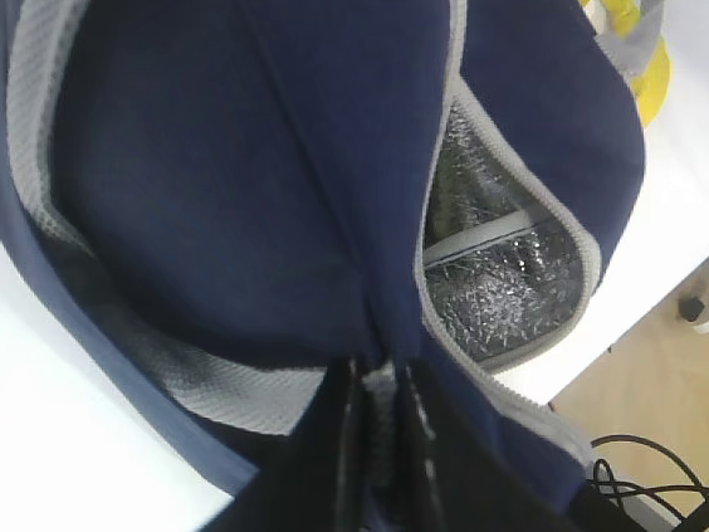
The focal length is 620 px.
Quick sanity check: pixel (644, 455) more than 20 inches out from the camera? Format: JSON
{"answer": true}
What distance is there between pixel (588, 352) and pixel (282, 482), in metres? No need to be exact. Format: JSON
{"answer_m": 0.34}
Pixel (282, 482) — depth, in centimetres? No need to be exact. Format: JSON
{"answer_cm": 8}
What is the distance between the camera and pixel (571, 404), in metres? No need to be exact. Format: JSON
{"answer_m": 1.38}
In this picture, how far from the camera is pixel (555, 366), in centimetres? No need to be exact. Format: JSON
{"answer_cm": 37}
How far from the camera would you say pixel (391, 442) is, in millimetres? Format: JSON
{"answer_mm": 102}
